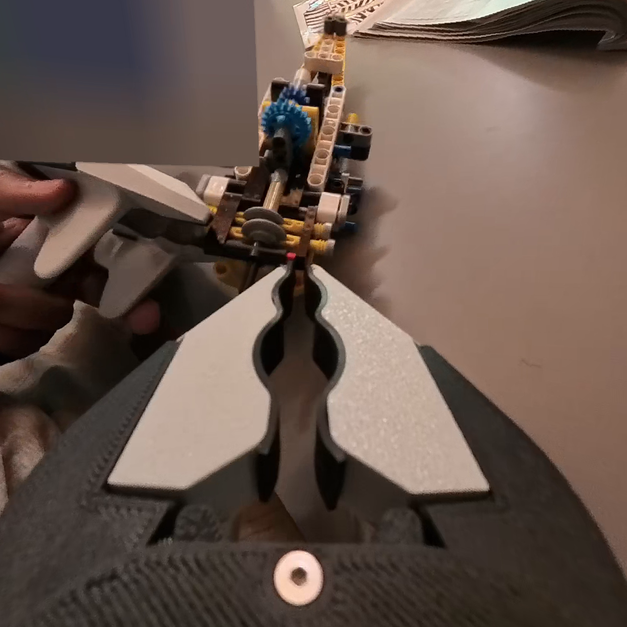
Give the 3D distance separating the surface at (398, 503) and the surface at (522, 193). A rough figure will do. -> approx 7 inches
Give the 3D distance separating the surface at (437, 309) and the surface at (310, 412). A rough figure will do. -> approx 3 inches
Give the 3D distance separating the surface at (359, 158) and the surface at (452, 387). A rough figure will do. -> approx 6 inches
